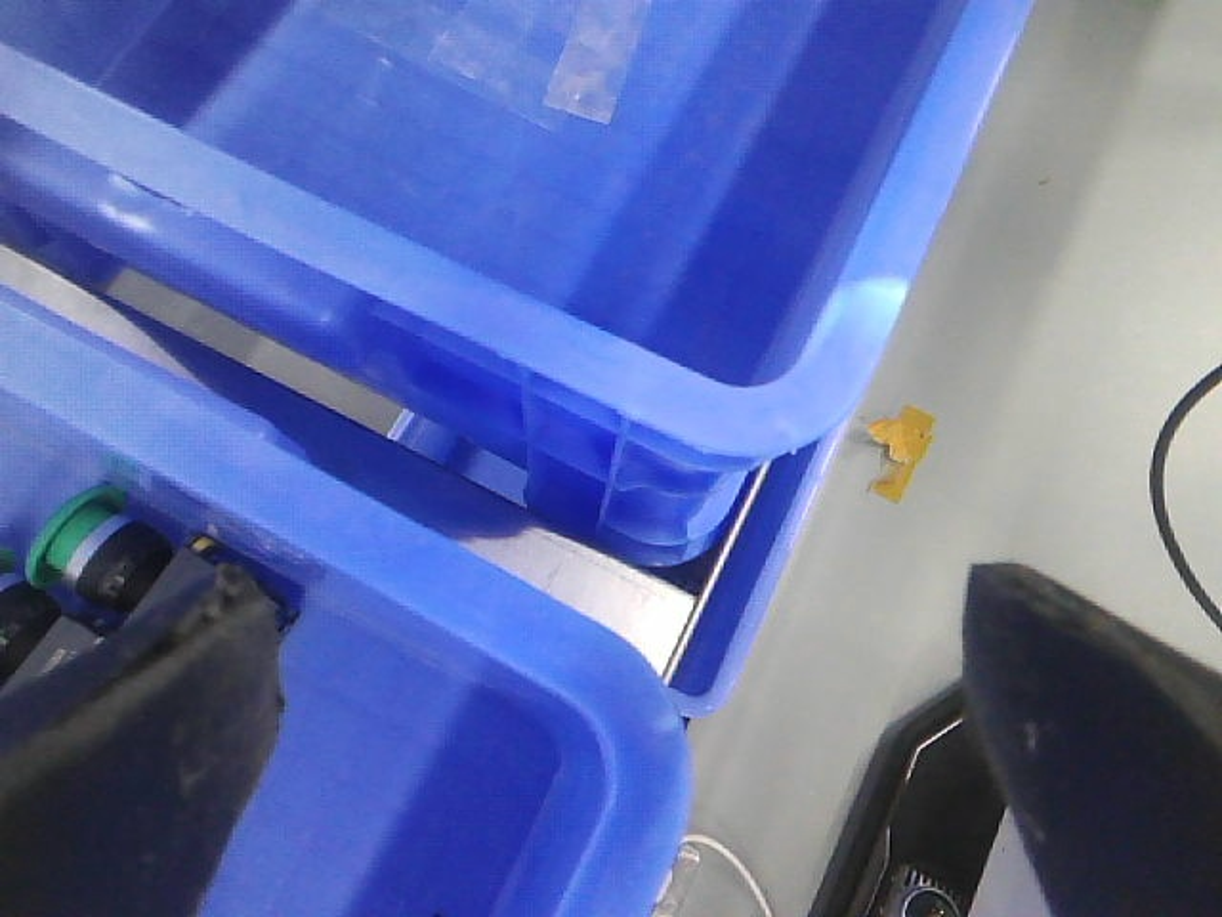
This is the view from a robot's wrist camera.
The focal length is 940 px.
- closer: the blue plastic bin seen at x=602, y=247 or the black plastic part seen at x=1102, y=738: the black plastic part
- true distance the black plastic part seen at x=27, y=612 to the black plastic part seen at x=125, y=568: 3.1 centimetres
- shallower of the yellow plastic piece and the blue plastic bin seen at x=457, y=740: the blue plastic bin
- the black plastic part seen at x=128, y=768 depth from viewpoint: 7.3 centimetres
